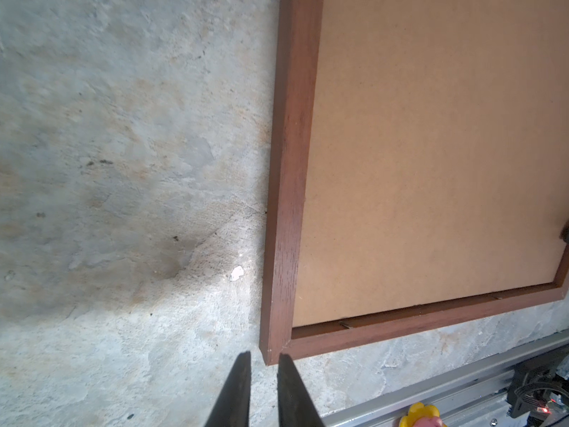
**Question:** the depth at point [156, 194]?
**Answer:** 10.7 centimeters

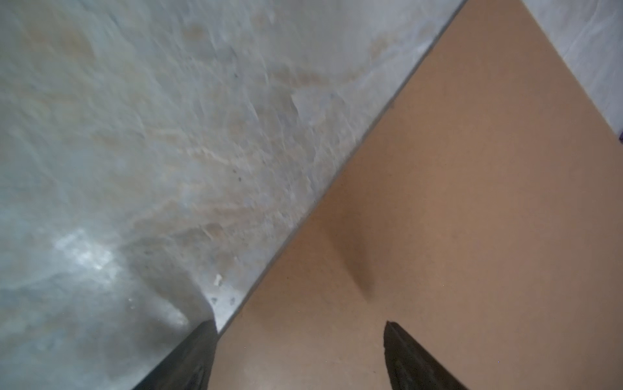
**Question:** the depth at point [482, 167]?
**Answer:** 13.0 centimeters

